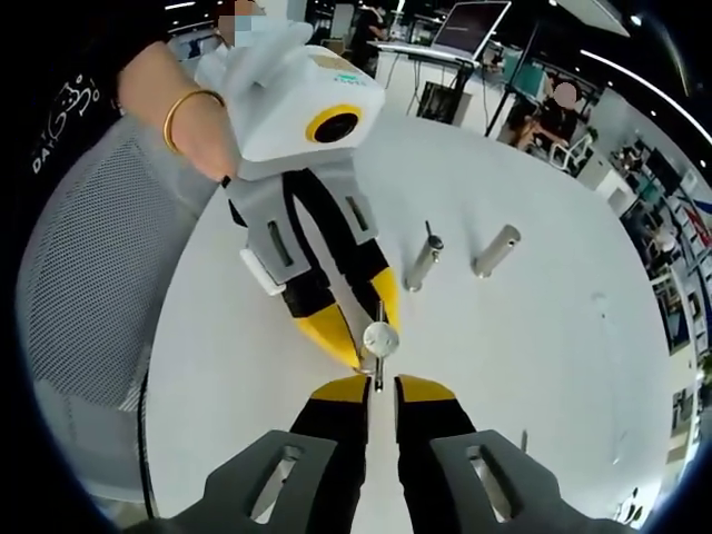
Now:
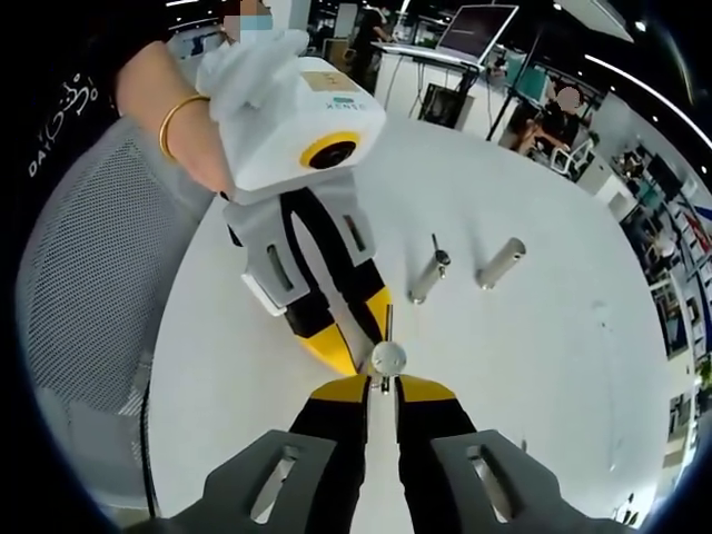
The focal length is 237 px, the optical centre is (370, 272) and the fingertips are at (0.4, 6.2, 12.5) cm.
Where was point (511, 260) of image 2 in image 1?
[506, 246]
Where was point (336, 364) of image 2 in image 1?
[336, 347]
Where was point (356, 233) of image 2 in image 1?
[358, 213]
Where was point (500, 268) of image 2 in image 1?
[495, 256]
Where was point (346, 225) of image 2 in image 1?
[348, 205]
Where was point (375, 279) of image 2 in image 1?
[378, 259]
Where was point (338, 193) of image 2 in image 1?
[339, 175]
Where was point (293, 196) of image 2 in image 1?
[294, 176]
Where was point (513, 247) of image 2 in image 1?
[508, 234]
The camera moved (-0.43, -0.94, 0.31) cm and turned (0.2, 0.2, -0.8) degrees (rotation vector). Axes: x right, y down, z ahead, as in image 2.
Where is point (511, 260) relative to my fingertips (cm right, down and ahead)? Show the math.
Same point in image 1: (506, 246)
Lens distortion: too large to triangulate
Estimated depth ≈ 18.9 cm
Right of the camera ≈ 12.9 cm
Down from the camera ≈ -1.1 cm
From the fingertips = (right, down, depth) - fingertips = (12.9, -1.1, 18.9) - (0.4, 6.2, 12.5) = (12.5, -7.3, 6.4) cm
Would closing now pinch that exact spot? no
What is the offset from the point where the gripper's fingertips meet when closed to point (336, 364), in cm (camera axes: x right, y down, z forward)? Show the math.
Same point in image 1: (336, 347)
Lens distortion: too large to triangulate
Estimated depth ≈ 13.3 cm
Right of the camera ≈ -2.0 cm
Down from the camera ≈ 5.5 cm
From the fingertips = (right, down, depth) - fingertips = (-2.0, 5.5, 13.3) - (0.4, 6.2, 12.5) = (-2.4, -0.7, 0.8) cm
Would closing now pinch that exact spot? maybe
